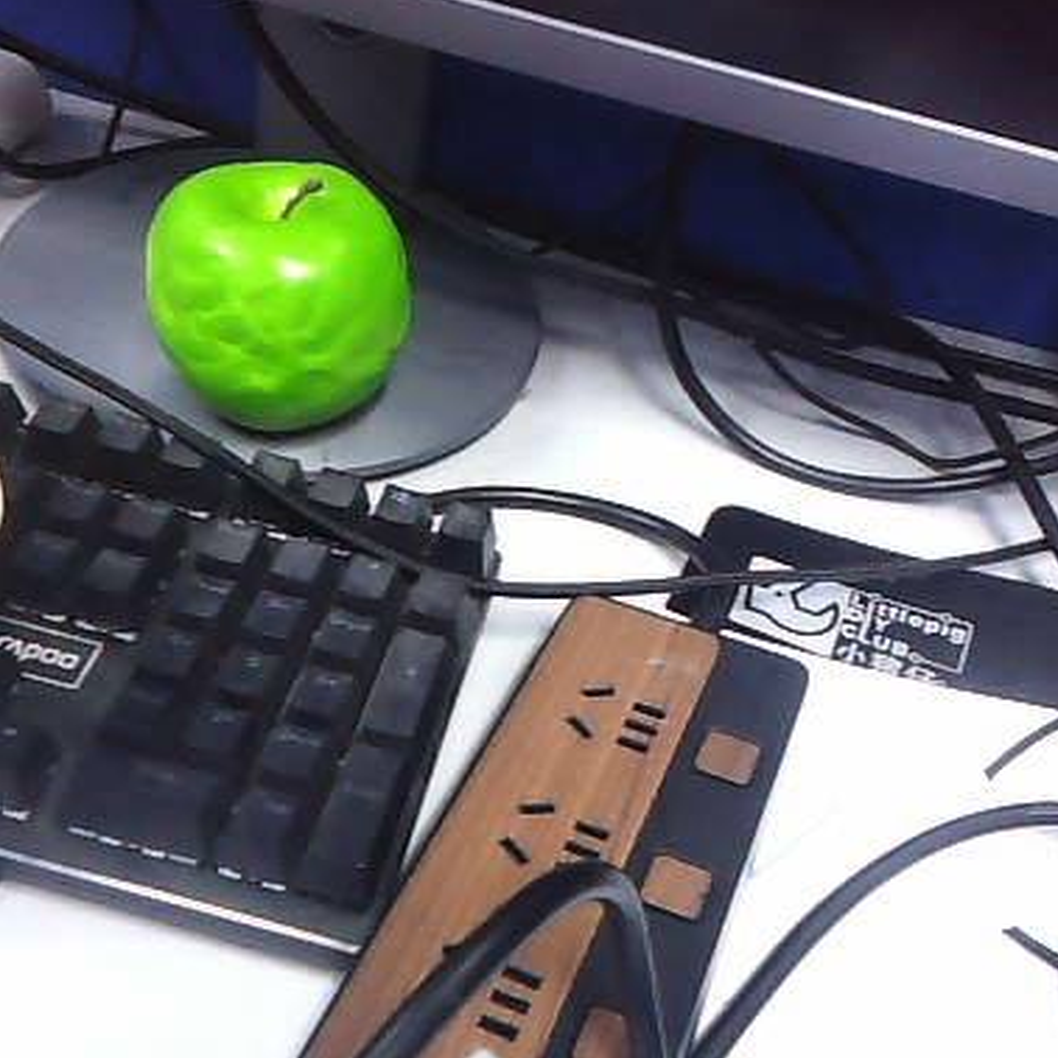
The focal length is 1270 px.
**Question:** Give me the range from the camera to the green apple seen at 278,292. I need it in cm. Format: JSON
**Answer:** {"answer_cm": 36.3}

**Question:** How wide does the hand have to open to take the green apple seen at 278,292, in cm? Format: JSON
**Answer:** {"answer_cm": 7.8}

